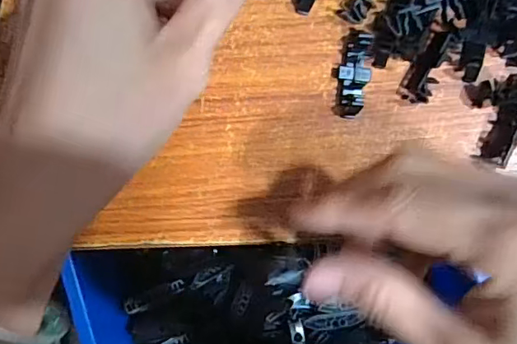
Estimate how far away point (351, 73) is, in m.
0.217
